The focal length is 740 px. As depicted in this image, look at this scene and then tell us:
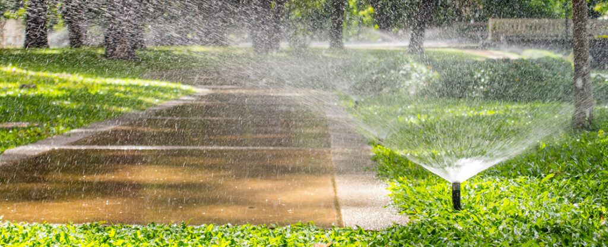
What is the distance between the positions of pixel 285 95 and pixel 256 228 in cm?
1038

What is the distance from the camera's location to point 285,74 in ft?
74.2

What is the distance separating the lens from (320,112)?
38.7 ft

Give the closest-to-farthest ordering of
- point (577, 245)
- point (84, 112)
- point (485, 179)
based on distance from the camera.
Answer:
point (577, 245)
point (485, 179)
point (84, 112)

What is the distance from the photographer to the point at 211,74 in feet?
72.1

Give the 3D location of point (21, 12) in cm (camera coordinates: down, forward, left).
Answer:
(-357, 2384, 912)

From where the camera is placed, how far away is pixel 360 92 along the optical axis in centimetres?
1441

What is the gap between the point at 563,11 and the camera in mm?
39438

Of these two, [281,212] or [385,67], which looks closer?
[281,212]

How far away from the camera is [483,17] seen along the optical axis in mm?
37906

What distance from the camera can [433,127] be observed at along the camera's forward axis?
859 cm

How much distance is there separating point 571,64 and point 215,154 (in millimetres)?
10891

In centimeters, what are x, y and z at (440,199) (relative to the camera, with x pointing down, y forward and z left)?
(51, 500, -92)

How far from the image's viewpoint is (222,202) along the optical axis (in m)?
5.05

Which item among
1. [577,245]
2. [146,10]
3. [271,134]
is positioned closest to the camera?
[577,245]

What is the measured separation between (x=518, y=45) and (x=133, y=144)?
2824 cm

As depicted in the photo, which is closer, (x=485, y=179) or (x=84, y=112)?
(x=485, y=179)

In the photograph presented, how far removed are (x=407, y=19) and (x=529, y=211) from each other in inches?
1094

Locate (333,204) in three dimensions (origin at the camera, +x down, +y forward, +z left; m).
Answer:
(0.55, 5.01, -0.20)

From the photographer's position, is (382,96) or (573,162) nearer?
(573,162)

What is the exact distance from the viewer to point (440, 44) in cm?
3884

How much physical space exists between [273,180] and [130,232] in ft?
5.73

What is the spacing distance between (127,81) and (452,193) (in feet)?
42.2
